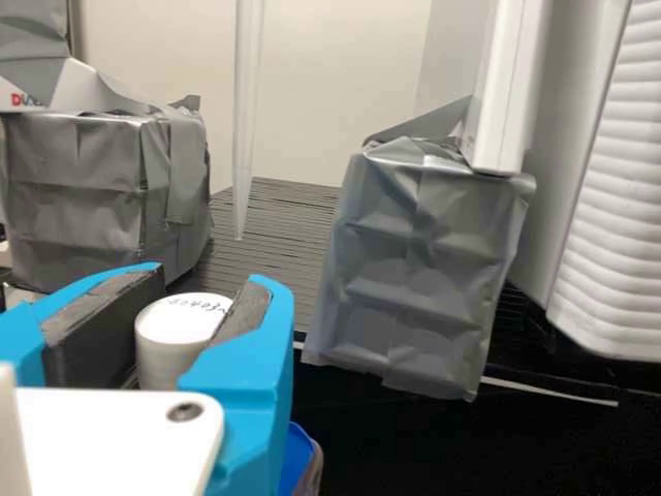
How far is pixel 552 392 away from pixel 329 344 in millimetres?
133

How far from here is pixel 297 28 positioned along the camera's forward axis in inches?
27.94

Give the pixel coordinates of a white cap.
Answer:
(178, 326)

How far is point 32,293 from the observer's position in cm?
30.3

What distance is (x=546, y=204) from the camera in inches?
9.53

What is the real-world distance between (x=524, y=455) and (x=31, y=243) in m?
0.34

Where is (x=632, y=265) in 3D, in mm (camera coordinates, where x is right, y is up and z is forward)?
(125, -7, 188)

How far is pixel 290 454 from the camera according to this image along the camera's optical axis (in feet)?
0.69

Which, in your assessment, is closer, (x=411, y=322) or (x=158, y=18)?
(x=411, y=322)

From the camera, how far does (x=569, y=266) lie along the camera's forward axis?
21.7 cm

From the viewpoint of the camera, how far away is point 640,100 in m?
0.18

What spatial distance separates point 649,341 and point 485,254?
2.96 inches

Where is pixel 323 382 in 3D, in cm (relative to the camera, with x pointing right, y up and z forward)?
(-0.4, -8.9, 29.8)

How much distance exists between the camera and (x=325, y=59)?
0.71 meters

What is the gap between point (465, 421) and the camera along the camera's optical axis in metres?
0.29

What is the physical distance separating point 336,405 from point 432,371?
3.49 inches

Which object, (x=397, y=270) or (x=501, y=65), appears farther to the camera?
(x=397, y=270)
